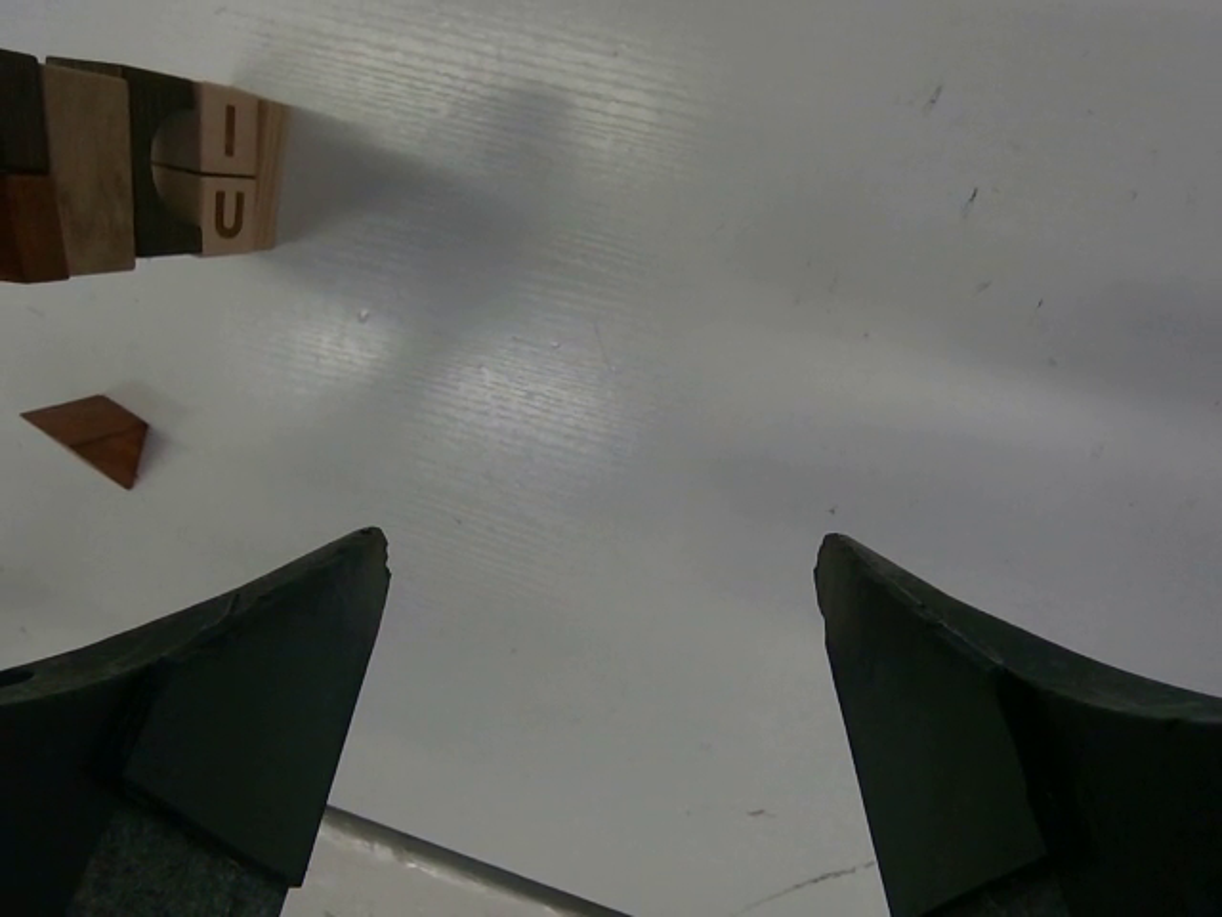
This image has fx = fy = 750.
How long do you think the block at pixel (86, 104) is?
Answer: Approximately 5.9 cm
distance from camera to the block at pixel (86, 104)?
Answer: Approximately 22.1 cm
